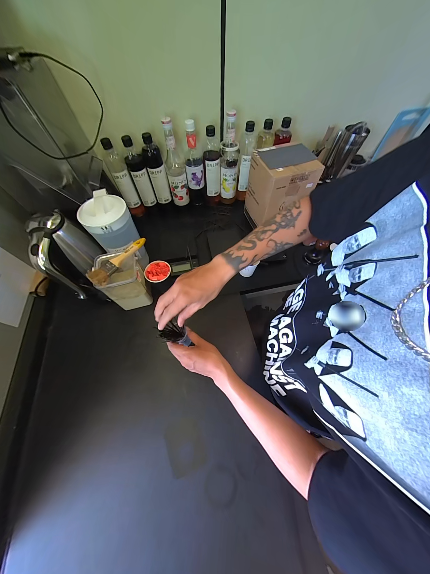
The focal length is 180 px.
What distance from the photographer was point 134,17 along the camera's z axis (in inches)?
12.92

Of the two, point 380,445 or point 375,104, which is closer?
point 380,445

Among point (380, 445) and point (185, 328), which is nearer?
point (380, 445)

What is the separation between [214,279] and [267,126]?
0.649 meters

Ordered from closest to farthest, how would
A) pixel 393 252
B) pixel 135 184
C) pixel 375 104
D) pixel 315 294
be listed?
pixel 393 252
pixel 315 294
pixel 135 184
pixel 375 104

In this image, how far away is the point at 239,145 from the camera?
672 millimetres

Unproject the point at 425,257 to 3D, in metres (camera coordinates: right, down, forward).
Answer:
(0.199, -0.028, 0.173)

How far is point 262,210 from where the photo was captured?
0.634 metres

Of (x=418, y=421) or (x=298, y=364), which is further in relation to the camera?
(x=298, y=364)

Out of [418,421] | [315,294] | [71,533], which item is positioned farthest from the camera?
[71,533]

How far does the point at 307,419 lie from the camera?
1.242 ft

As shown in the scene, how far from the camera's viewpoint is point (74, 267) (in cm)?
53.6

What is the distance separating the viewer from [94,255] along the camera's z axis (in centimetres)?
57.8

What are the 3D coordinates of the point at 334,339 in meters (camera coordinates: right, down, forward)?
(0.162, 0.072, 0.248)

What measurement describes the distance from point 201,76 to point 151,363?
756mm

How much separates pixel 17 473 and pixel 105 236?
23.51 inches

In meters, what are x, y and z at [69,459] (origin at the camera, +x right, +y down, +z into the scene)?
(-0.362, 0.429, 0.454)

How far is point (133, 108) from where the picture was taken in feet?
1.715

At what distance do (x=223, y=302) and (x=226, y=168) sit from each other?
1.670 ft

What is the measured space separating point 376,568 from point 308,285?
34.4 cm

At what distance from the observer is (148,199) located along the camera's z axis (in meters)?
0.743

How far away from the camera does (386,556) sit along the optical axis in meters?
0.165

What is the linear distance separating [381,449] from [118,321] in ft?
1.939
